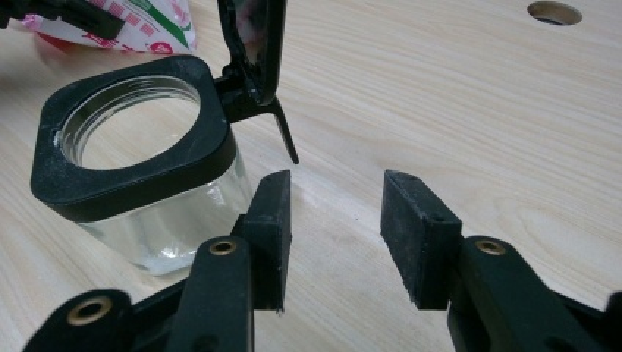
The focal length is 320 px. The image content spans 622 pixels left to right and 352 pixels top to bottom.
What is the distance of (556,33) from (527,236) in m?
0.24

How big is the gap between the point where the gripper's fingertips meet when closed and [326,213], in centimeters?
8.6

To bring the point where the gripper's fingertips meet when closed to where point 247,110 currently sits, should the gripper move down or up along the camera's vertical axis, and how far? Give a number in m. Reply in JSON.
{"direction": "up", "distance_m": 0.035}

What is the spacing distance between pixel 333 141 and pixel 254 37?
0.13 metres

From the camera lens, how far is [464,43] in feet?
0.98

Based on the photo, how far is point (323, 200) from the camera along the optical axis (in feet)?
0.66

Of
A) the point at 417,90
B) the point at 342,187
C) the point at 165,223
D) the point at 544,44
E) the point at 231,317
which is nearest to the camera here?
the point at 231,317

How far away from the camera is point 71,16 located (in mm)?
250

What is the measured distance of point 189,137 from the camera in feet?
0.40

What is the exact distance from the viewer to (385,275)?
0.17 meters

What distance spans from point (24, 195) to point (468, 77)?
345 mm

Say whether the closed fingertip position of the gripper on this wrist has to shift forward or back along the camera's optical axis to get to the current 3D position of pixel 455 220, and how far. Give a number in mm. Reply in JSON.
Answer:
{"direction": "back", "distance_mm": 38}

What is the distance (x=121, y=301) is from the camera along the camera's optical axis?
58 millimetres

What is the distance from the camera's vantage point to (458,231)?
0.240 ft

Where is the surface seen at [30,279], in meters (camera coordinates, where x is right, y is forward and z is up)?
(-0.157, 0.178, -0.058)

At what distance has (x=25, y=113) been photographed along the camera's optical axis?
26.0cm

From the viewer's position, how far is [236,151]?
13.9cm

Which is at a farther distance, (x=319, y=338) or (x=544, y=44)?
(x=544, y=44)

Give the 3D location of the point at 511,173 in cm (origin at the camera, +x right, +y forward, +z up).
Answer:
(13.3, 21.1, 0.1)

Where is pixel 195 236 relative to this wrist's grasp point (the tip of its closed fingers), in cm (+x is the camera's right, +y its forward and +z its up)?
(-6.4, 4.1, -2.3)

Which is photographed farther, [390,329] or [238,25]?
[390,329]

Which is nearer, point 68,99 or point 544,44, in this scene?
point 68,99

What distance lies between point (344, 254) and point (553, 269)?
0.375 ft

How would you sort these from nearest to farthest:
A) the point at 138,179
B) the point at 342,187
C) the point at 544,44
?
the point at 138,179, the point at 342,187, the point at 544,44

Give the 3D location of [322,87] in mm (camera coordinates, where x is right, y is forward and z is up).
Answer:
(10, 267, 74)

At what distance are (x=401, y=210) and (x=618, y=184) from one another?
208 mm

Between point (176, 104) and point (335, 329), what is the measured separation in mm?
207
